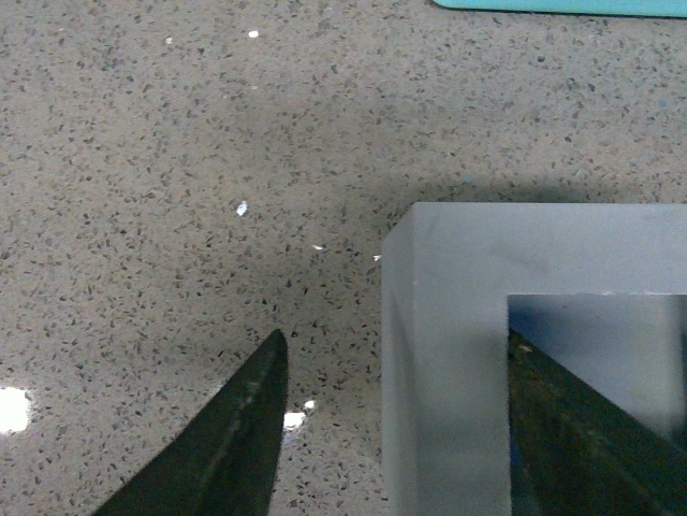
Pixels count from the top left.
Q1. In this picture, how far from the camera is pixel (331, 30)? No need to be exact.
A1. 18 centimeters

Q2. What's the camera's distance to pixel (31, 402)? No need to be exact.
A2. 16 centimeters

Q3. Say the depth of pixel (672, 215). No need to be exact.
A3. 9 centimeters

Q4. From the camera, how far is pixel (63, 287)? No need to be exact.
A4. 17 centimeters

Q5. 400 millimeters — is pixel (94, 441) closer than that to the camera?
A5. yes

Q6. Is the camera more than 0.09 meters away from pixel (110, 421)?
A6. yes

